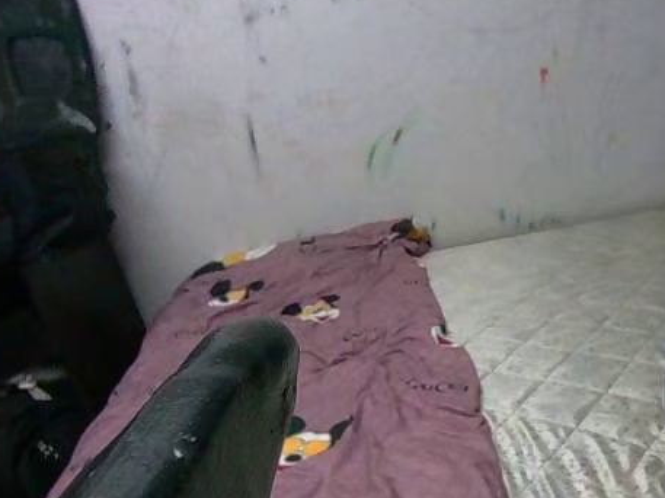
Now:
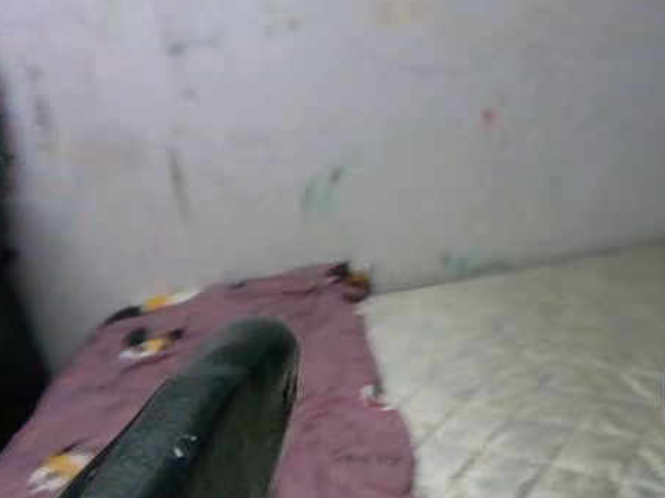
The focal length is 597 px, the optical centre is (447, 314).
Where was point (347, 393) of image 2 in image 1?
[416, 333]
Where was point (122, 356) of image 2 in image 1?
[210, 304]
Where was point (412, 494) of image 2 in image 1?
[481, 415]
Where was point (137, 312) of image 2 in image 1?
[219, 266]
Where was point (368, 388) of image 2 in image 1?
[437, 328]
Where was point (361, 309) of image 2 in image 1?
[424, 262]
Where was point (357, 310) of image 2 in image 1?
[420, 263]
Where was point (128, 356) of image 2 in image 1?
[216, 304]
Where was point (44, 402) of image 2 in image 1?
[147, 344]
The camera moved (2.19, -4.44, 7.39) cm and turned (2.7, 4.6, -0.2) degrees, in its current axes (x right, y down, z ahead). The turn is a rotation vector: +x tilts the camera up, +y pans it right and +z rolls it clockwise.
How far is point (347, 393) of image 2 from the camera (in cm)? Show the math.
Same point in image 1: (416, 333)
Lens distortion: small
Corrected for the turn = (416, 333) rotated by (-2.7, -4.6, 0.2) degrees = (367, 361)
Disparity in y = 361 − 393 = -32 px
Pixels from centre = 361 − 314 = 47 px
Depth = (focal length × move down − pixels from centre × move ahead) / disparity = (597 × (-4.44) − 47 × 7.39) / (-32) = (-2650.68 − 347.33) / (-32) = -2998.01 / (-32) = 93.7 cm
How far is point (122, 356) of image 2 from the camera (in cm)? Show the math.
Same point in image 1: (210, 304)
Lens distortion: small
Corrected for the turn = (210, 304) rotated by (-2.7, -4.6, 0.2) degrees = (152, 331)
Disparity in x = 152 − 122 = 30 px
Pixels from centre = 152 − 447 = -295 px
Depth = (focal length × move right − pixels from centre × move ahead) / disparity = (597 × 2.19 − (-295) × 7.39) / 30 = (1307.43 − (-2180.05)) / 30 = 3487.48 / 30 = 116.2 cm
